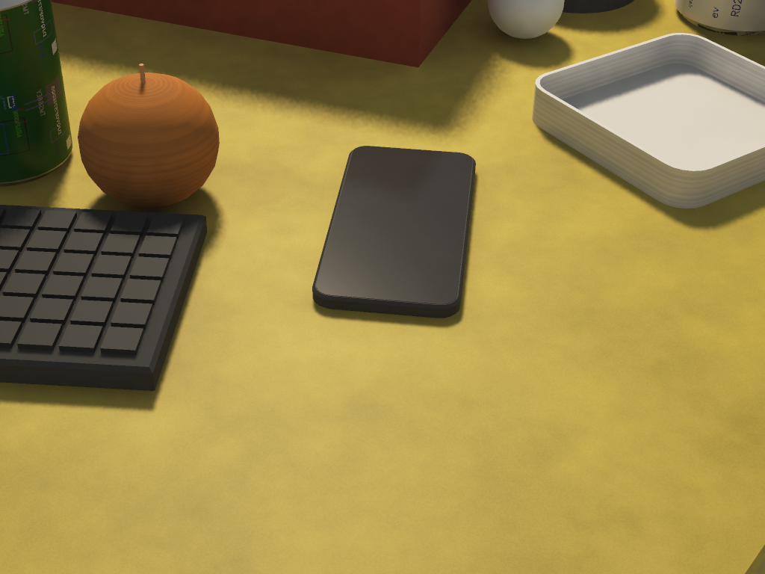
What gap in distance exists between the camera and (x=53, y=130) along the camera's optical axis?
0.69 metres

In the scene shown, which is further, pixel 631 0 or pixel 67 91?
pixel 631 0

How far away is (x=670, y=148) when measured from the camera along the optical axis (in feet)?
2.42

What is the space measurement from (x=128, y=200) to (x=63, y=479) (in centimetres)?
19.4

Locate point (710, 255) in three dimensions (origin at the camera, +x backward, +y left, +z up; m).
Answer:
(-0.651, -0.174, 0.017)

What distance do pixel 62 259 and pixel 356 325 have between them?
0.15 metres

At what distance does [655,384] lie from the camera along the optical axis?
1.851 ft

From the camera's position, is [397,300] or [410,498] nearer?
[410,498]

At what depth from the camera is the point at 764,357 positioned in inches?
22.90

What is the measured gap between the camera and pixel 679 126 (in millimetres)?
759

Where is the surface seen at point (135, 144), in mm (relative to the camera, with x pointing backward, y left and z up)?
(-633, 127, 73)

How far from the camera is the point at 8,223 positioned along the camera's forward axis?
633mm

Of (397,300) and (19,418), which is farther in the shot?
(397,300)

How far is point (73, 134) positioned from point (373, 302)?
25.3cm

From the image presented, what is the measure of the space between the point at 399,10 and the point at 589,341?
31.5cm

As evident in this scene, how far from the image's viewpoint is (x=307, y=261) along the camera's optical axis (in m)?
0.64

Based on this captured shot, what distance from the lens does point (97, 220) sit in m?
0.64
